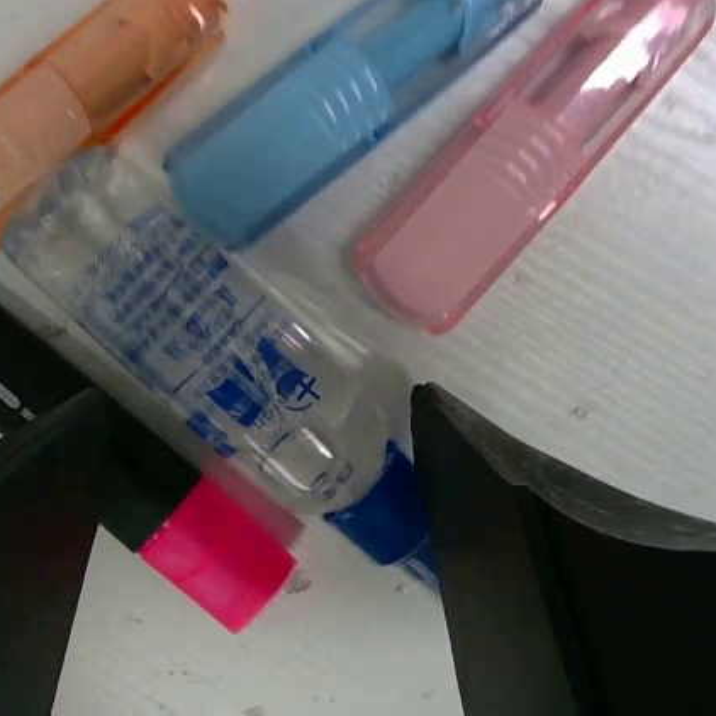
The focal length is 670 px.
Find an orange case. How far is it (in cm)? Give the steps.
Location: (70, 80)
Edges: (31, 60), (102, 139)
Span in the image = √((102 − 31)² + (139 − 60)²) = 106 px
Real span ≈ 2.1 cm
Distance from the camera = focal length × real span / span in the image = 670 × 2.1 / 106 = 13.3 cm
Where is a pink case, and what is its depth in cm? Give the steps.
Location: (537, 139)
Edges: (494, 92), (584, 175)
Span in the image = √((584 − 494)² + (175 − 92)²) = 122 px
Real span ≈ 2.4 cm
Distance from the camera = focal length × real span / span in the image = 670 × 2.4 / 122 = 13.2 cm
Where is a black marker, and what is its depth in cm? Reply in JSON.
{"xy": [129, 496], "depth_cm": 16.2}
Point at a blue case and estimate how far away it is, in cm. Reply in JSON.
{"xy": [358, 80], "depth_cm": 13.1}
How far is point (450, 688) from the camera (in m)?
0.17
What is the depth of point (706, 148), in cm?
13.5
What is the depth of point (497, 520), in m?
0.09
